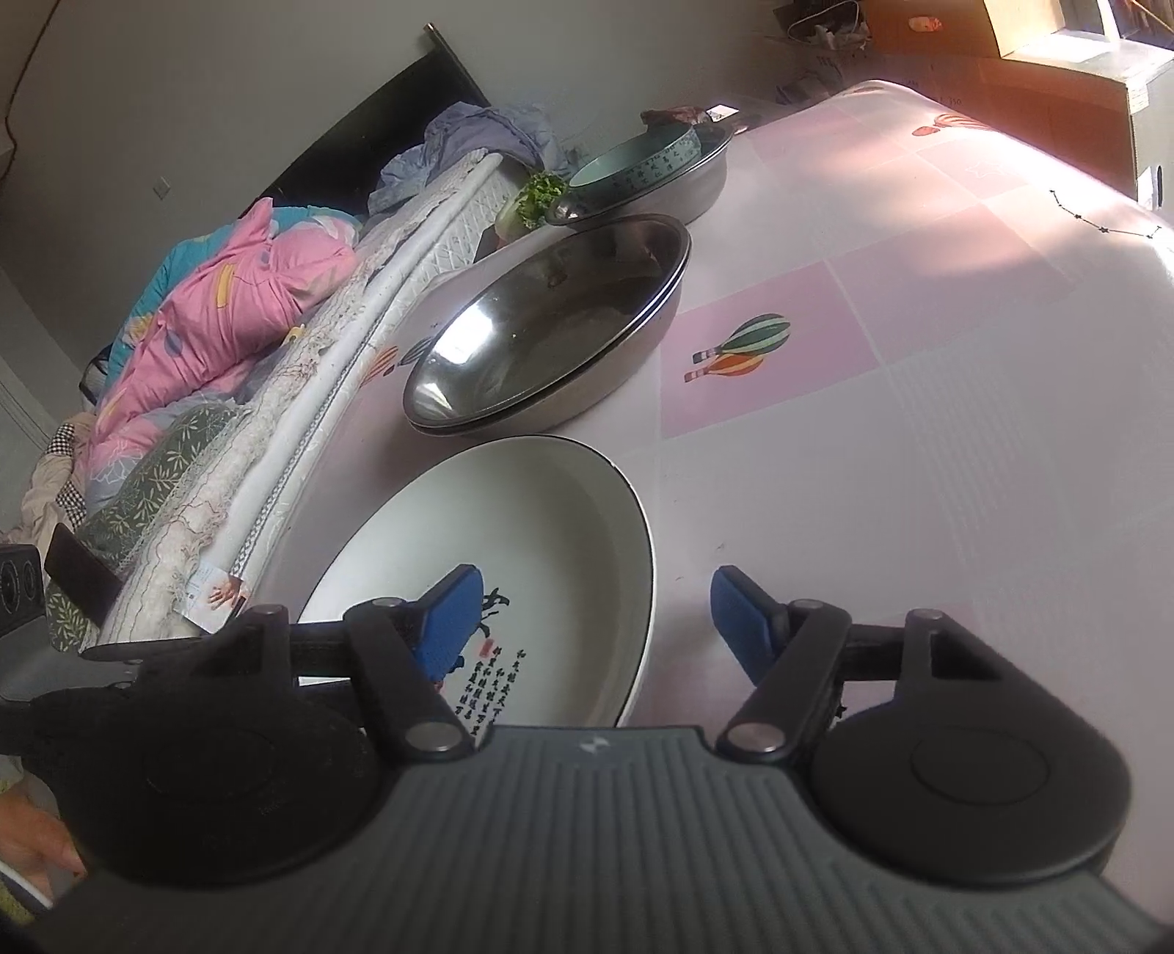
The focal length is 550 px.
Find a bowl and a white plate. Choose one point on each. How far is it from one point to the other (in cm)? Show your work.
Bowl: pixel (572, 319), depth ≈ 34.9 cm
White plate: pixel (544, 514), depth ≈ 19.0 cm
Difference across the image ≈ 10.7 cm
Depth difference = 34.9 - 19.0 = 15.9 cm
Total distance = √(difference across the image² + depth difference²) = √(10.7² + 15.9²) = 19.2 cm
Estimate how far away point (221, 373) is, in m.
0.825
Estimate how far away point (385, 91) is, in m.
1.531
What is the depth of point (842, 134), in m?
0.365
